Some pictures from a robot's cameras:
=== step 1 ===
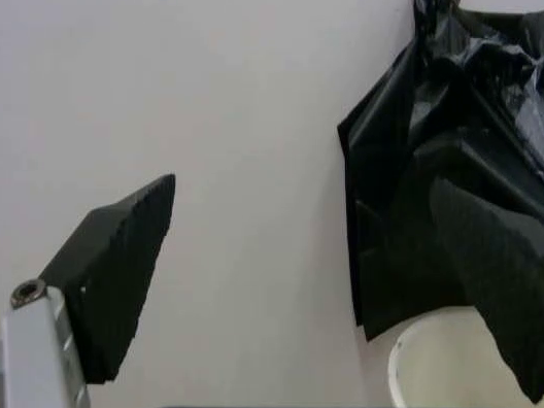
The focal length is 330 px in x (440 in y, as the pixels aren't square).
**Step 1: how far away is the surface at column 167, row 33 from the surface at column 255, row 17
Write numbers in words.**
fourteen centimetres

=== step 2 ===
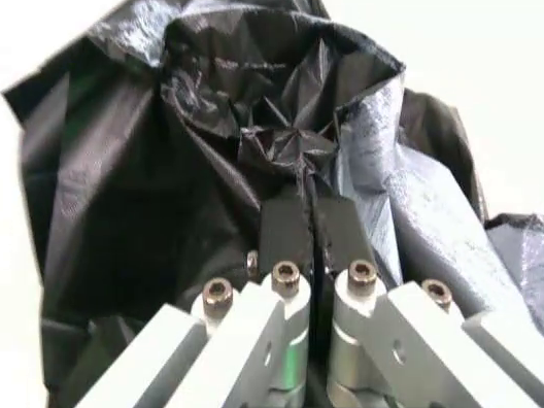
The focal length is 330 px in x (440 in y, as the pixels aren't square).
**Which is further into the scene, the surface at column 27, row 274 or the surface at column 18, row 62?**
the surface at column 27, row 274

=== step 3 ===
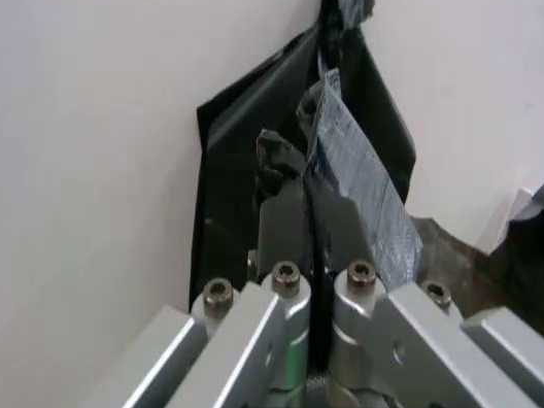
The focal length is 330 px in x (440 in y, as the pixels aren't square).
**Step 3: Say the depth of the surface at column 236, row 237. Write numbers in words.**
forty-one centimetres

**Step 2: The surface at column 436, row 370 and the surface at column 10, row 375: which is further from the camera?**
the surface at column 10, row 375

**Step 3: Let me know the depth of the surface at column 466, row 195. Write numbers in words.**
sixty-two centimetres

